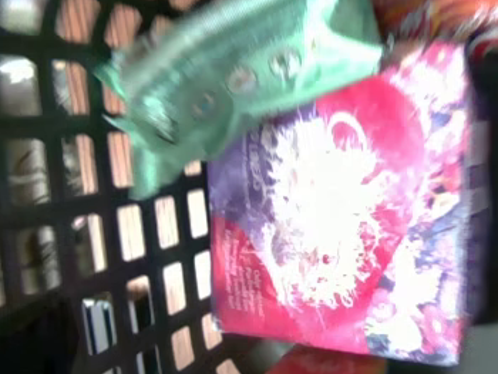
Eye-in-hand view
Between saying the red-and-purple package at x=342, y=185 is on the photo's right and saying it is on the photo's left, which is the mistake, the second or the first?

the second

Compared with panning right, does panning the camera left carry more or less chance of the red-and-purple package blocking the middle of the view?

less

